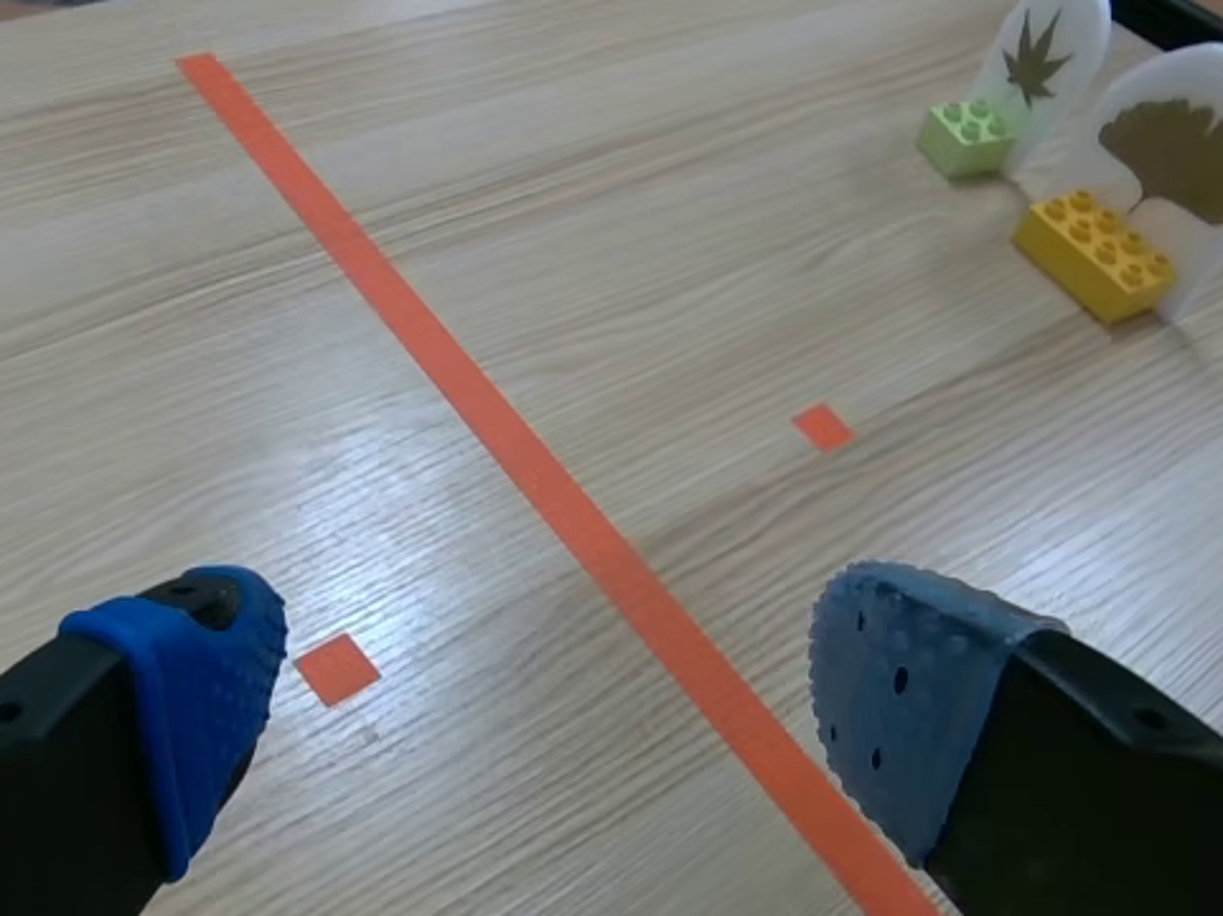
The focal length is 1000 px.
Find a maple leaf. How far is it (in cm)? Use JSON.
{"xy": [1036, 59], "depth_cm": 43.8}
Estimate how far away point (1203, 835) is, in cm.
7.5
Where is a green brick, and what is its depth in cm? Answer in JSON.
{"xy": [967, 133], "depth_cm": 45.4}
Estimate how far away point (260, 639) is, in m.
0.118
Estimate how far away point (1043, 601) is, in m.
0.345
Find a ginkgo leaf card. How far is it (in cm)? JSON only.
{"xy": [1191, 166], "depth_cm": 39.6}
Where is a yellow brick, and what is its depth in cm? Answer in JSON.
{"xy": [1094, 250], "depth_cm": 42.4}
